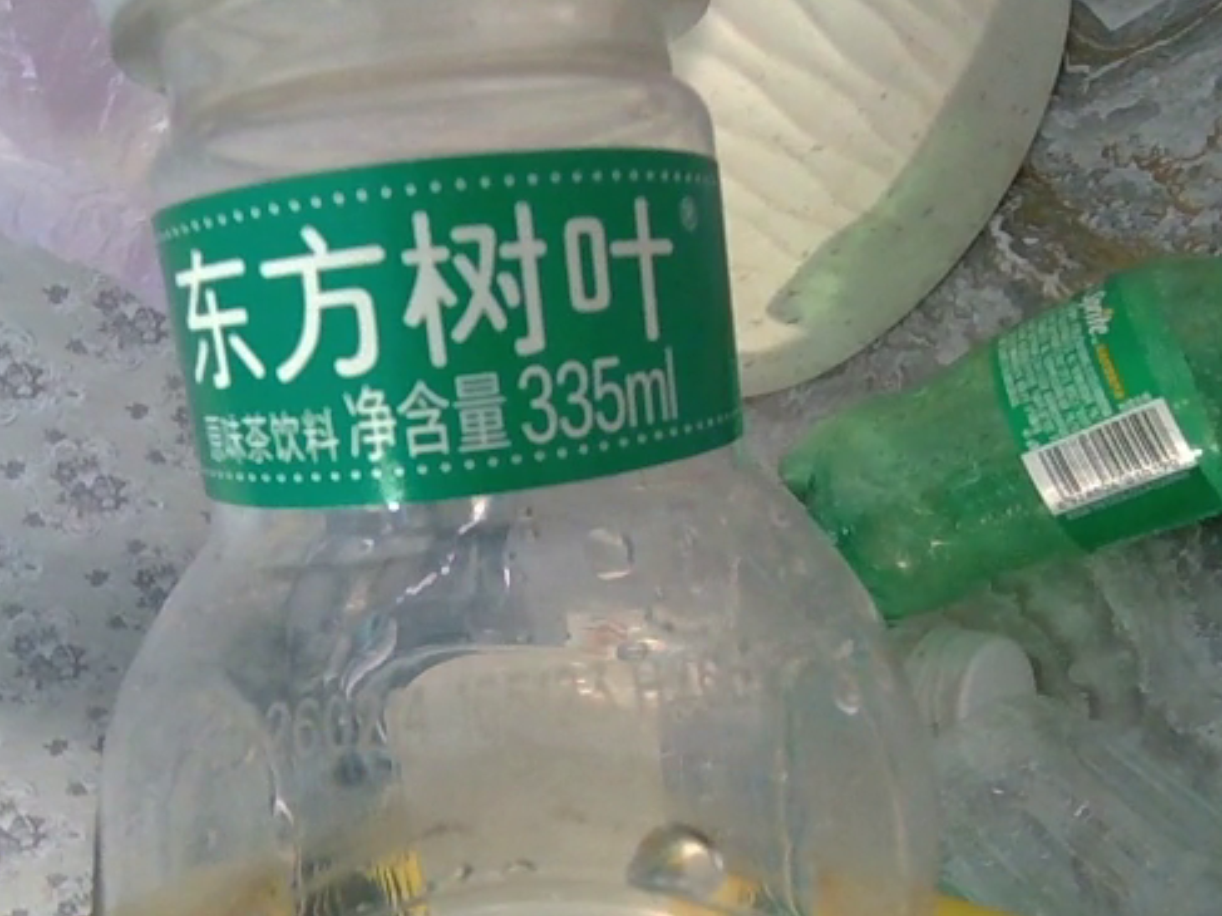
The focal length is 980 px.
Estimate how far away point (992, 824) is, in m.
0.273
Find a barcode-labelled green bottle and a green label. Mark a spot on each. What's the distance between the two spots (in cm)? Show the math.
Barcode-labelled green bottle: at (1168, 397), depth ≈ 20.7 cm
Green label: at (465, 324), depth ≈ 6.0 cm
Gap in the image plane ≈ 13.8 cm
Depth gap = 20.7 − 6.0 = 14.7 cm
Total distance = √(gap in the image plane² + depth gap²) = √(13.8² + 14.7²) = 20.2 cm
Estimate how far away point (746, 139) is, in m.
0.258
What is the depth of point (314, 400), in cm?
6.1
